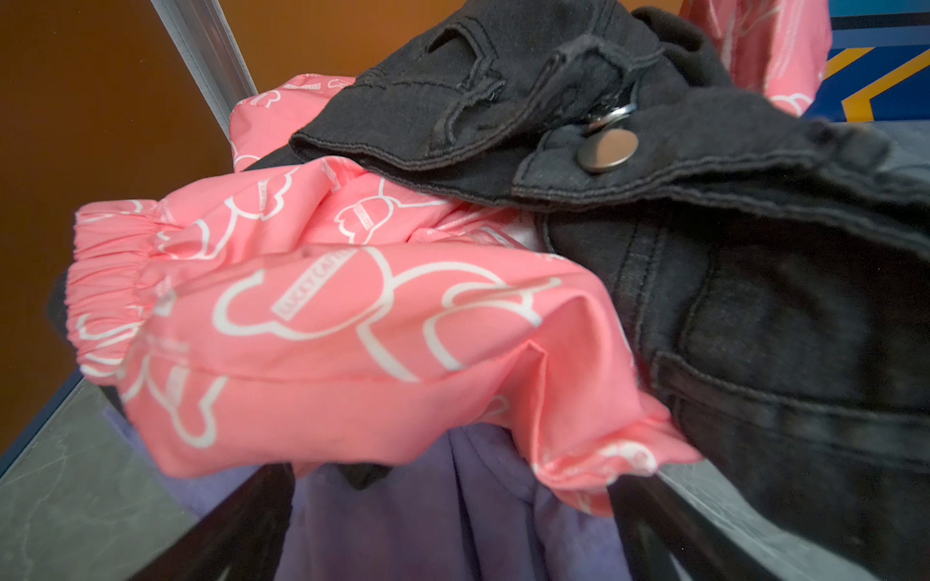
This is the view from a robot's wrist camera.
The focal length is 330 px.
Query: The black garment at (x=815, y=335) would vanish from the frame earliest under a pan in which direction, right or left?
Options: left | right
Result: left
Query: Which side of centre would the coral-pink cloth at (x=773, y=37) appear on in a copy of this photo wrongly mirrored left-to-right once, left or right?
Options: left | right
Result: left
